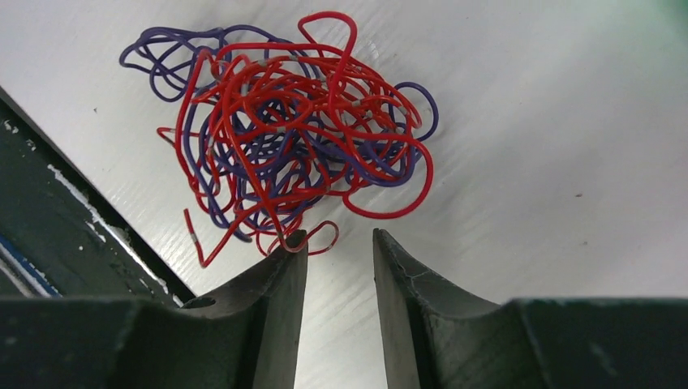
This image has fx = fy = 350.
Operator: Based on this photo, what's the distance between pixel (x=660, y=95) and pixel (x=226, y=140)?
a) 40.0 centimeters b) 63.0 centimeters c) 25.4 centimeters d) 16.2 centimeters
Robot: d
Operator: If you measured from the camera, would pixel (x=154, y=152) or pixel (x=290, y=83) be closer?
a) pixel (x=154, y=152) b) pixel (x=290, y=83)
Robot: b
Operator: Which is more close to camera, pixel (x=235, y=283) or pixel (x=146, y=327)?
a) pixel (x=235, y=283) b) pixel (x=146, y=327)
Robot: b
